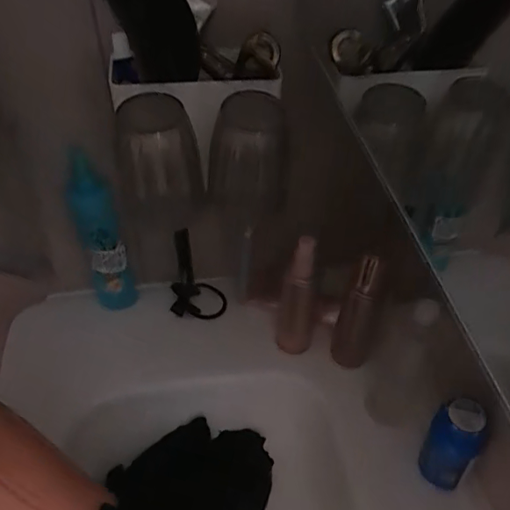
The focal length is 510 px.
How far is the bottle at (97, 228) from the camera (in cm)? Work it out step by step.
Edge pixels: (73, 147), (124, 309)
Physical size ≈ 19.2 cm
Size in the image = √((124 - 73)² + (309 - 147)²) = 170 px
Distance = focal length × physical size / size in the image = 510 × 19.2 / 170 = 57.6 cm
